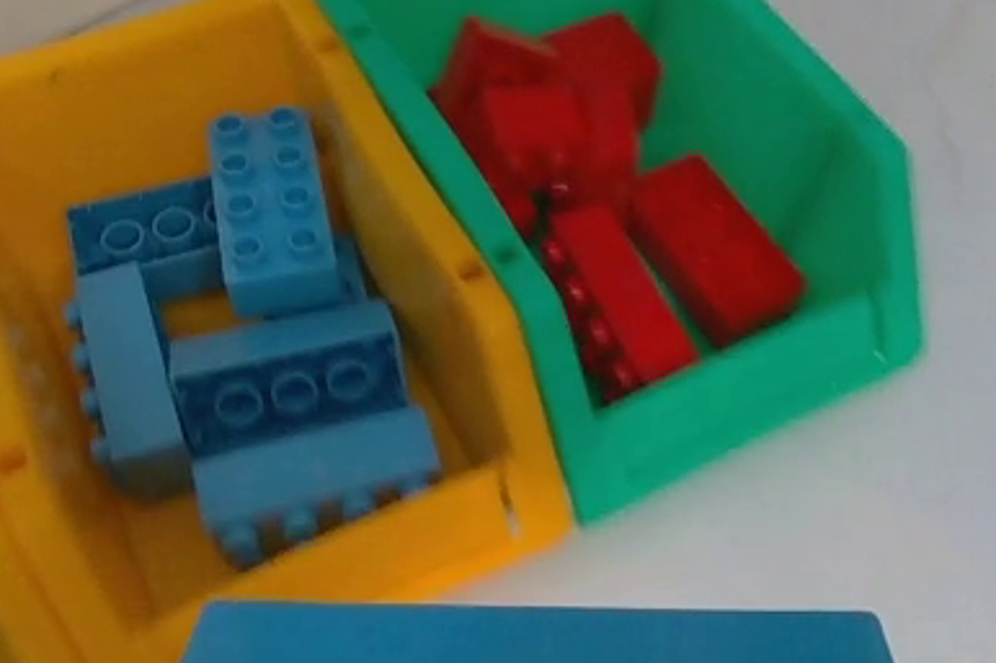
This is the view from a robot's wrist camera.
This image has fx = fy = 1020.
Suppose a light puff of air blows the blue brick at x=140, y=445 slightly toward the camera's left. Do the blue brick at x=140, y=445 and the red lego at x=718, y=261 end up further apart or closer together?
further apart
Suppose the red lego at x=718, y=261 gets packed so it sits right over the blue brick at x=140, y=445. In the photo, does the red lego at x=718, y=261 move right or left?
left
